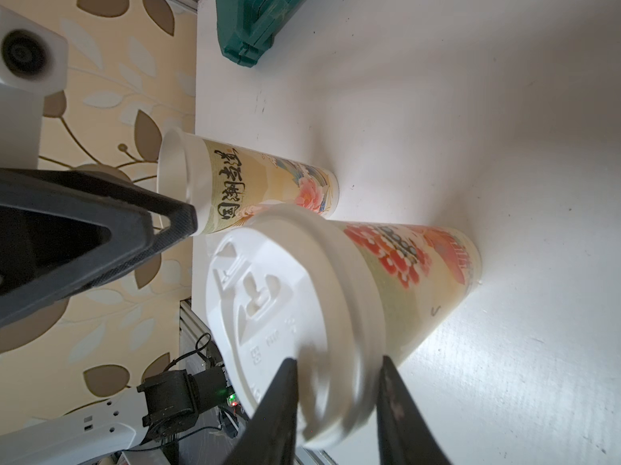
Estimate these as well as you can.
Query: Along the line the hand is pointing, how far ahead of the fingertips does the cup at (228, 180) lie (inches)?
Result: 5.7 inches
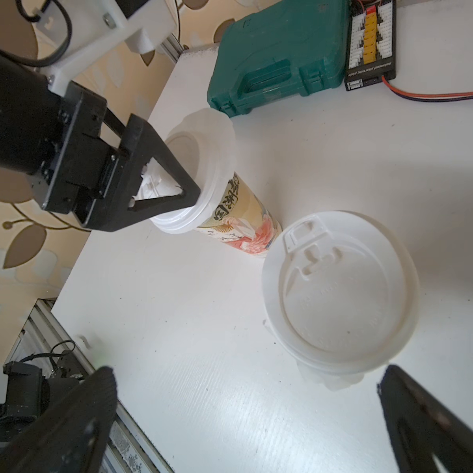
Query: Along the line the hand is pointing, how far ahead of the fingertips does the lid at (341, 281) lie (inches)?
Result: 2.3 inches
